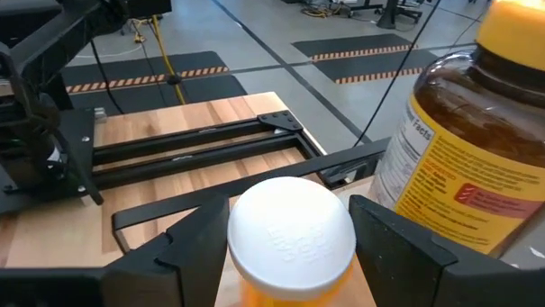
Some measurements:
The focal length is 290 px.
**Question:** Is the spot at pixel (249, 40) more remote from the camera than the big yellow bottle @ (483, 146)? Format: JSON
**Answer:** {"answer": true}

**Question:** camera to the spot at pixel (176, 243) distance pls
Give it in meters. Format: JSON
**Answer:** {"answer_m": 0.067}

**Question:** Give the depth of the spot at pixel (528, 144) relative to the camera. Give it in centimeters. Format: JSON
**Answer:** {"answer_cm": 9.9}

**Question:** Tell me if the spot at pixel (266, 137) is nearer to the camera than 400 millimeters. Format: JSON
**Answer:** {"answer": false}

